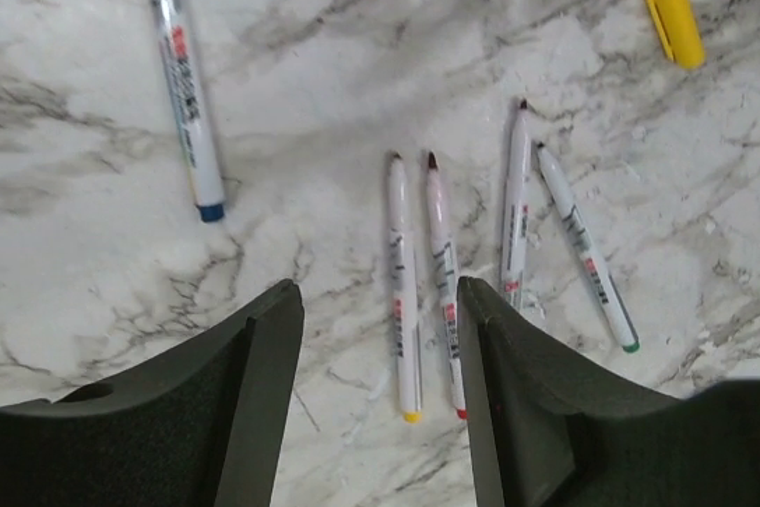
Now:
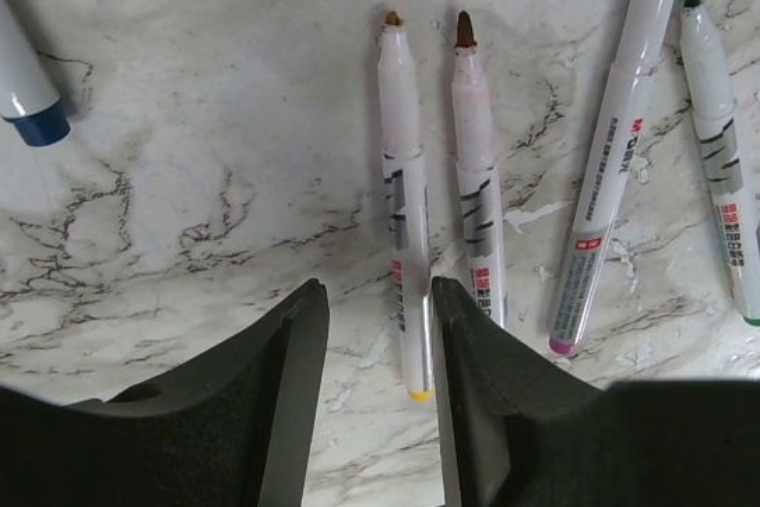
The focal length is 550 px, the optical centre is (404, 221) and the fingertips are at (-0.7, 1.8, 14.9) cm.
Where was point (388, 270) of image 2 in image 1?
[390, 313]
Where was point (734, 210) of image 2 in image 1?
[591, 262]
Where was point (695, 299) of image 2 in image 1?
[589, 337]
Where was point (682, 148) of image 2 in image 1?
[555, 228]
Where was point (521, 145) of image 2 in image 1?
[465, 226]
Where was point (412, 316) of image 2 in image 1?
[408, 342]
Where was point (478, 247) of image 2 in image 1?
[446, 289]
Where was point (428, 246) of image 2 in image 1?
[416, 290]
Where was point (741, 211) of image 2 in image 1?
[596, 263]
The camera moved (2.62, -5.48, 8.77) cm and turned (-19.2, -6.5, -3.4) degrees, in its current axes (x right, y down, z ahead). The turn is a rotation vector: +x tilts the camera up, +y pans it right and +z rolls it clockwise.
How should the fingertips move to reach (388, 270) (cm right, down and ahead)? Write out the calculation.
Match in image 1: (390, 313)
Lens distortion: small
With the camera's turn undone = (390, 313) rotated by (19.2, 6.5, 3.4) degrees = (453, 128)
Shift in y = 128 - 270 = -142 px
Pixels from centre = 128 - 221 = -93 px
Depth = (focal length · move down - pixels from centre · move ahead) / shift = (550 · (-5.48) - (-93) · 8.77) / (-142) = (-3014 - (-815.61)) / (-142) = -2198.39 / (-142) = 15.5 cm
Right of the camera = (x - centre x) · depth / focal length = (388 - 404) · 15.5 / 550 = -0.5 cm
Down from the camera = (y - centre y) · depth / focal length = (270 - 221) · 15.5 / 550 = 1.4 cm
From the fingertips = (right, down, depth) - fingertips = (-0.5, 1.4, 15.5) - (-0.7, 1.8, 14.9) = (0.2, -0.4, 0.6) cm
Between the fingers? maybe
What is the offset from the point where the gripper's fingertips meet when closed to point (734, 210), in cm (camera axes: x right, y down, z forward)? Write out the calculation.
Match in image 1: (591, 262)
Lens distortion: small
With the camera's turn undone = (591, 262) rotated by (19.2, 6.5, 3.4) degrees = (674, 86)
Shift in y = 86 - 210 = -124 px
Pixels from centre = 86 - 221 = -135 px
Depth = (focal length · move down - pixels from centre · move ahead) / shift = (550 · (-5.48) - (-135) · 8.77) / (-124) = (-3014 - (-1183.95)) / (-124) = -1830.05 / (-124) = 14.8 cm
Right of the camera = (x - centre x) · depth / focal length = (734 - 404) · 14.8 / 550 = 8.9 cm
Down from the camera = (y - centre y) · depth / focal length = (210 - 221) · 14.8 / 550 = -0.3 cm
From the fingertips = (right, down, depth) - fingertips = (8.9, -0.3, 14.8) - (-0.7, 1.8, 14.9) = (9.6, -2.1, -0.1) cm
Between the fingers? no
